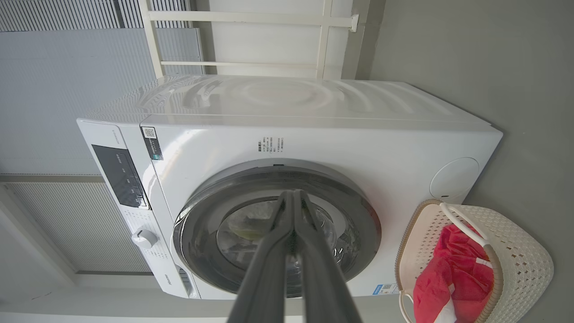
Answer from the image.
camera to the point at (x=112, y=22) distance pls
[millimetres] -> 874 mm
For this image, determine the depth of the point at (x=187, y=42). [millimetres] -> 933 mm
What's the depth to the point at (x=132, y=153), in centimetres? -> 39 cm
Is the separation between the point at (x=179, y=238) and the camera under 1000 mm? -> yes
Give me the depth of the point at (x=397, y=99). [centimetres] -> 51 cm
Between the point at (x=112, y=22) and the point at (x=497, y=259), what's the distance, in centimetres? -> 138 cm
